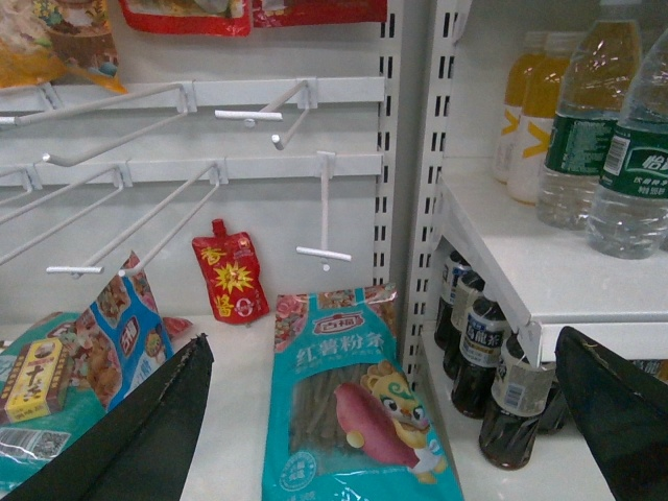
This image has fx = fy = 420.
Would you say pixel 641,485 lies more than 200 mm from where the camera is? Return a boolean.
false
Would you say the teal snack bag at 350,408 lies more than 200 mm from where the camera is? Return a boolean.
true
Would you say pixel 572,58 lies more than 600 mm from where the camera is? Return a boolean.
false
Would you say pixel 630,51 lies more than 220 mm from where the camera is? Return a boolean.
true
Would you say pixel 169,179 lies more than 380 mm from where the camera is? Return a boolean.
true
